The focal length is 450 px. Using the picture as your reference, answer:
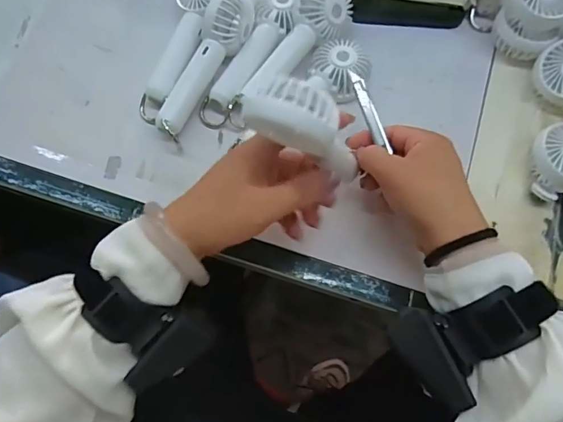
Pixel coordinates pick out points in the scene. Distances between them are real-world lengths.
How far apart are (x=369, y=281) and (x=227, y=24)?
0.867ft

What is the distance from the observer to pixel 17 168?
41.1 cm

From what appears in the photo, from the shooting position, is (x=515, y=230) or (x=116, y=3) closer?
(x=515, y=230)

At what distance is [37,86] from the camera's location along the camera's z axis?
438 millimetres

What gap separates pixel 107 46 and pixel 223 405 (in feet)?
1.336

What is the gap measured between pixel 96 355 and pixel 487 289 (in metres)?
0.254

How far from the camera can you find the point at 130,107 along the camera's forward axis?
432mm

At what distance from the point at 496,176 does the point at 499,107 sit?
0.244 ft

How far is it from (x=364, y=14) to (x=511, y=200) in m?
0.231

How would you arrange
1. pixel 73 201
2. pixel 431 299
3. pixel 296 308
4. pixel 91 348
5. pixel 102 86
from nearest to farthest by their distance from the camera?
1. pixel 91 348
2. pixel 431 299
3. pixel 73 201
4. pixel 102 86
5. pixel 296 308

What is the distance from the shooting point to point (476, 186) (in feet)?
1.361

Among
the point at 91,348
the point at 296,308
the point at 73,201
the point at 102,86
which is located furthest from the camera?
the point at 296,308

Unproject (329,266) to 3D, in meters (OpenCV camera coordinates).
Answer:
(0.040, 0.047, 0.386)

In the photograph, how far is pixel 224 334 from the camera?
0.522 meters

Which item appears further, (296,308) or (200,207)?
(296,308)

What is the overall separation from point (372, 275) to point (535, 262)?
0.137 meters

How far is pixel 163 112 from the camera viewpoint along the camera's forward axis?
406 mm

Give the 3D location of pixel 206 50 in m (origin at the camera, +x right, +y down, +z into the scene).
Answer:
(-0.070, -0.147, 0.417)

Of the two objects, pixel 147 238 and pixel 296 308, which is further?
pixel 296 308

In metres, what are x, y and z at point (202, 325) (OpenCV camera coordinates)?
(-0.057, 0.082, 0.317)

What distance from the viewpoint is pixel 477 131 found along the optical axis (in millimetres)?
435

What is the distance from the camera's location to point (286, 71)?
16.94 inches

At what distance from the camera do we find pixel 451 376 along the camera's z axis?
30.3 cm
